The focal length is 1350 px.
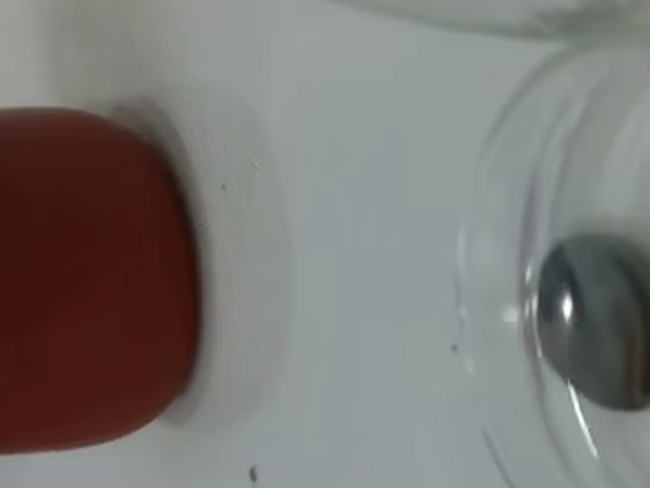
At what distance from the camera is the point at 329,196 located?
0.954ft

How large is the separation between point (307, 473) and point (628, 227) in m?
0.133

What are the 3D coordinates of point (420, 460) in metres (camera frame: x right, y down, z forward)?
(0.019, 0.043, 0.267)

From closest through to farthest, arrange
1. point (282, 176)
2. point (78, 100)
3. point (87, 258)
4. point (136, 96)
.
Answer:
point (282, 176) < point (87, 258) < point (136, 96) < point (78, 100)

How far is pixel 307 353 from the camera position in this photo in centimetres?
30.6

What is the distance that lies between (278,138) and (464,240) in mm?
77

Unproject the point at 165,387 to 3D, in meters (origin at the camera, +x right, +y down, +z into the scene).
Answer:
(-0.043, 0.039, 0.364)

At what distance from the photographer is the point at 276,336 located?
321 millimetres

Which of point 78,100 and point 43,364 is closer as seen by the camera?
point 43,364

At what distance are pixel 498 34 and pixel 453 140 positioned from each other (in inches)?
0.91

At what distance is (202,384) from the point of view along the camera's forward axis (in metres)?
0.364

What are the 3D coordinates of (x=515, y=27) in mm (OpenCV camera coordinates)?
(32, -36, 227)

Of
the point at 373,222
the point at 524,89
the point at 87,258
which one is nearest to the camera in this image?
the point at 524,89

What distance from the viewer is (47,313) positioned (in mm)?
335

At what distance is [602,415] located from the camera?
0.215 m

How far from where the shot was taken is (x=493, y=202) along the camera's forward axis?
23.6cm

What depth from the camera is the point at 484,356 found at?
0.243 metres

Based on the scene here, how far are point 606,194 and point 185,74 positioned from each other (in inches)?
6.65

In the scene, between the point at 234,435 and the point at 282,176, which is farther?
the point at 234,435

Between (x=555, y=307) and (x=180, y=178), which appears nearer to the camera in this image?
(x=555, y=307)

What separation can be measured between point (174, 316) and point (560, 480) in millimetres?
152

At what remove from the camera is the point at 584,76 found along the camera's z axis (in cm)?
21.2

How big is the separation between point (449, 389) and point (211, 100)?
11.8 cm
